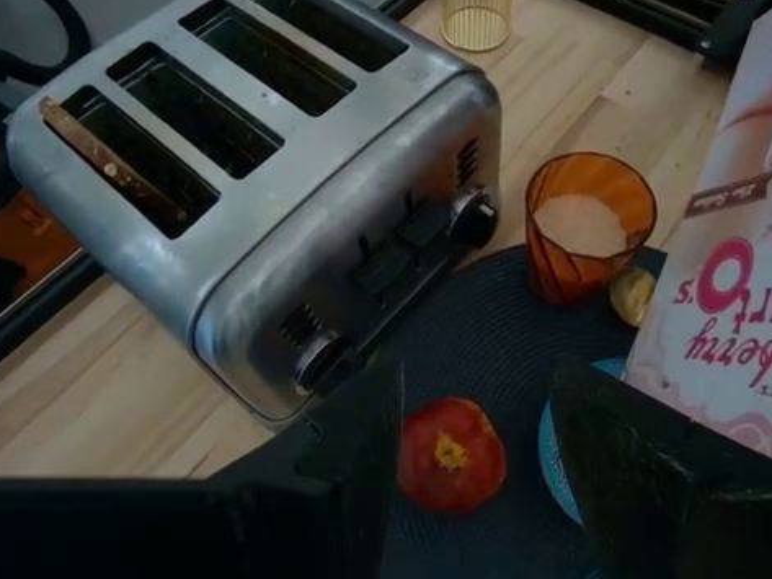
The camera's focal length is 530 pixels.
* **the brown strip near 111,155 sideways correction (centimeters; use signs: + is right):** -20
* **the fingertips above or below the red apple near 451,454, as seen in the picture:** above
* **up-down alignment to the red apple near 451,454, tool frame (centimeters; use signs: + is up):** -15
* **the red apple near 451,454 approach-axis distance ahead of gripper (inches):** 7
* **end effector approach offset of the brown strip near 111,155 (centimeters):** 21
